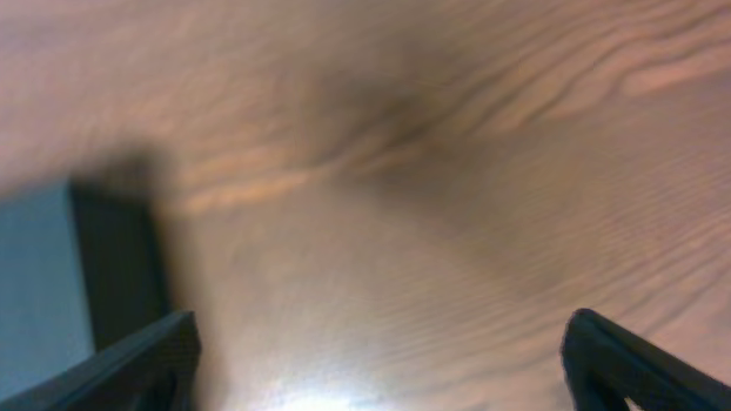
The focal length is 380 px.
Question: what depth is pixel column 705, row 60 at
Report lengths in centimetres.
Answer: 29.5 centimetres

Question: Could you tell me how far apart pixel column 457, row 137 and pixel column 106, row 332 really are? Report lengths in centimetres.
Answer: 25.9 centimetres

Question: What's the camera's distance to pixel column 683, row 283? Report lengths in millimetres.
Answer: 262 millimetres

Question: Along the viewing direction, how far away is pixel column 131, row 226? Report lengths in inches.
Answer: 10.3 inches

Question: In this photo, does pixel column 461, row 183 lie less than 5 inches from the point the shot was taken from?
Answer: no

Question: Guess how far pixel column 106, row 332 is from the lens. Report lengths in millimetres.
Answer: 205 millimetres

